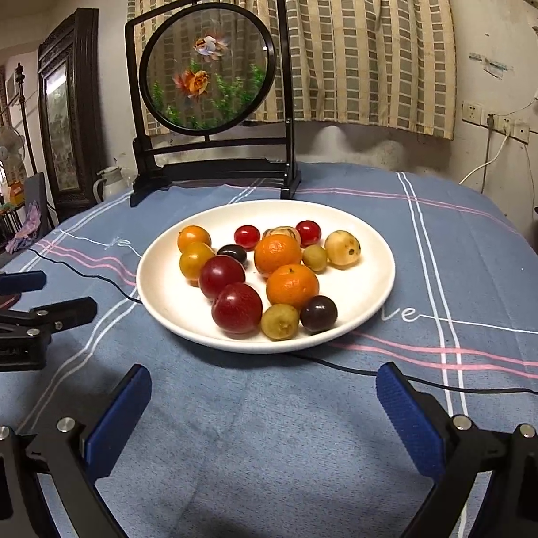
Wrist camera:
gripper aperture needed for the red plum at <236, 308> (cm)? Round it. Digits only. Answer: 4
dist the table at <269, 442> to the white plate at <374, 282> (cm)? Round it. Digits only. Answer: 16
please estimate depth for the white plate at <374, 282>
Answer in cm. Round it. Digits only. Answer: 23
